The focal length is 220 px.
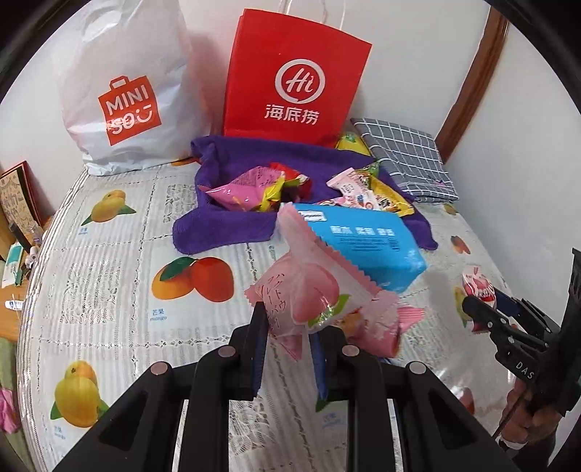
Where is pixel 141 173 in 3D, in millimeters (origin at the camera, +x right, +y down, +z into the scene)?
(-232, -126, 290)

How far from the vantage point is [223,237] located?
9.11 inches

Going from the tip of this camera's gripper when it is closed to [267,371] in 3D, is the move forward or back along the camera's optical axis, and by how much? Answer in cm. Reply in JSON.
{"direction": "forward", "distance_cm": 3.6}

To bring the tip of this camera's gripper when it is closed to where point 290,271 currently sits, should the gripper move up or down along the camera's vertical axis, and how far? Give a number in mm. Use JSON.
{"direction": "up", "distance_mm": 26}

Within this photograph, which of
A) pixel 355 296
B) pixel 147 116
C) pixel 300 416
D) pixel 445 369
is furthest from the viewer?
pixel 147 116

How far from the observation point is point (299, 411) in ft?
0.480

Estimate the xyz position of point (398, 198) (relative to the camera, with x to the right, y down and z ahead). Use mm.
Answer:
(173, -81, 305)

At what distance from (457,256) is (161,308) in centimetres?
47.9

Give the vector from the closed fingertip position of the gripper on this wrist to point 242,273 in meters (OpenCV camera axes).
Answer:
(-0.043, -0.013, 0.093)

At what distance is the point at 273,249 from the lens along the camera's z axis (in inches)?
9.88

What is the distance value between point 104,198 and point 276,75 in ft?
1.064

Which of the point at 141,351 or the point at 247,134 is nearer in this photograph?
the point at 141,351

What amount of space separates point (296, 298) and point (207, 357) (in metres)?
0.044

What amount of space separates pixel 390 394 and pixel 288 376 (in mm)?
121

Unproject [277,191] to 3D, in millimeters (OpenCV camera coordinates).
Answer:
(-8, -60, 216)

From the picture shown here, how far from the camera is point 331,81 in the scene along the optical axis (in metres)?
0.297

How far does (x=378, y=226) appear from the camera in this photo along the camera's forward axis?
0.226m

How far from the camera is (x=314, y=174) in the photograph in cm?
37.5

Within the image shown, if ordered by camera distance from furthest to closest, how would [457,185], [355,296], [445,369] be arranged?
1. [457,185]
2. [445,369]
3. [355,296]

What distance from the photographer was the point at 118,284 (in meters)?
0.178

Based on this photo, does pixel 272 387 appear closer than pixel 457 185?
Yes

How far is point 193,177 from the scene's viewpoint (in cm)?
30.3

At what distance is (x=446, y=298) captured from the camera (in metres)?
0.265

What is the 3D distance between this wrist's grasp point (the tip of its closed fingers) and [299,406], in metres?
0.093

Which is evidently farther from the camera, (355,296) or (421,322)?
(421,322)

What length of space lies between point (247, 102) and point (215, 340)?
34.6cm

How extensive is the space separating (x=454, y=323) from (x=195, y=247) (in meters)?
0.348
